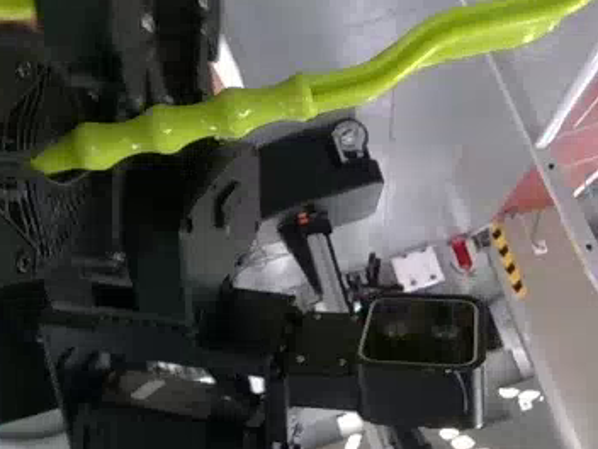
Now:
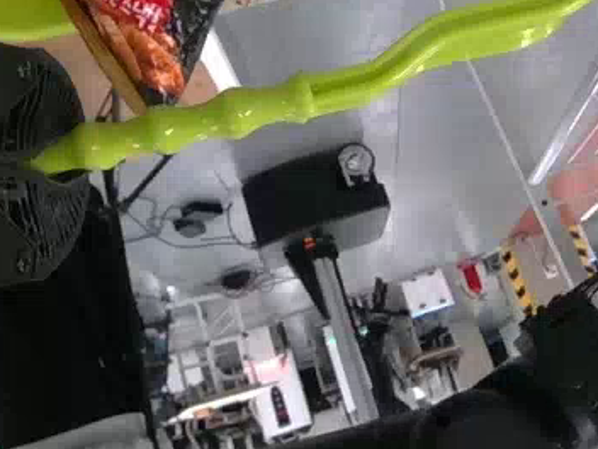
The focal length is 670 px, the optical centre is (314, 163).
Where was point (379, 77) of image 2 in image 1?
moved
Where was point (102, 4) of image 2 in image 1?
moved
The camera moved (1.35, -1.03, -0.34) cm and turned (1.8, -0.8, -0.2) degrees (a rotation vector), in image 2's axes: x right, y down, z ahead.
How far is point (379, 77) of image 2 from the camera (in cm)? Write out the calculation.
Same point in image 1: it moved, so can't triangulate
Estimated depth: about 17.7 cm
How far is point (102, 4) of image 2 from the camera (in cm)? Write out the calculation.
Same point in image 1: it moved, so can't triangulate
Estimated depth: about 24.7 cm
